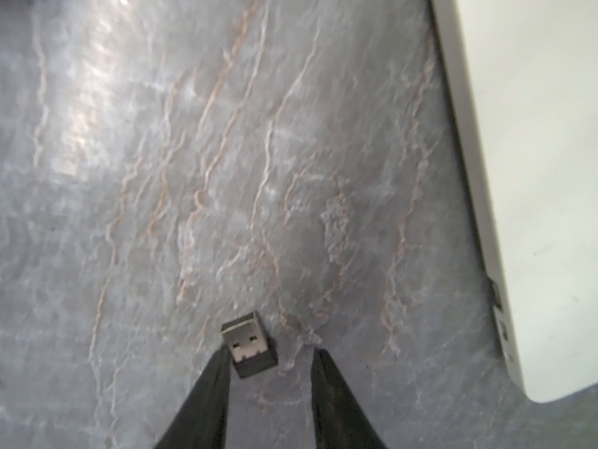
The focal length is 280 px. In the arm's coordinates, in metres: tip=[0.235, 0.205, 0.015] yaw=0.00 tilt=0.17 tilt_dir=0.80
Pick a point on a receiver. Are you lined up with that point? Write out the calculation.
Receiver: at (248, 345)
Where the gripper would land: (268, 362)
Offset right in the image ≈ -0.007 m
Offset up in the image ≈ 0.008 m
Image right, in the arm's axes = (cos(yaw), sin(yaw)) = (cos(0.00), sin(0.00)) = (1.000, 0.000)
Image up, in the arm's axes = (-sin(yaw), cos(yaw)) = (0.000, 1.000)
Move = offset right * image right + offset up * image up = -0.007 * (1.000, 0.000) + 0.008 * (0.000, 1.000) = (-0.007, 0.008) m
Target = tip + move = (0.235, 0.205) + (-0.007, 0.008) = (0.228, 0.213) m
Length of the move = sqrt((-0.007)^2 + 0.008^2) = 0.011 m
Lined up (within 0.02 m)? 0.011 < 0.02, so yes
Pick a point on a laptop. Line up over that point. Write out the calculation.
Laptop: at (579, 160)
Where the gripper would land: (268, 362)
Offset right in the image ≈ 0.079 m
Offset up in the image ≈ 0.067 m
Image right, in the arm's axes = (cos(yaw), sin(yaw)) = (cos(0.00), sin(0.00)) = (1.000, 0.000)
Image up, in the arm's axes = (-sin(yaw), cos(yaw)) = (0.000, 1.000)
Move = offset right * image right + offset up * image up = 0.079 * (1.000, 0.000) + 0.067 * (0.000, 1.000) = (0.079, 0.067) m
Target = tip + move = (0.235, 0.205) + (0.079, 0.067) = (0.314, 0.272) m
Length of the move = sqrt(0.079^2 + 0.067^2) = 0.104 m
Lined up before moving (within 0.02 m)? 0.104 >= 0.02, so no
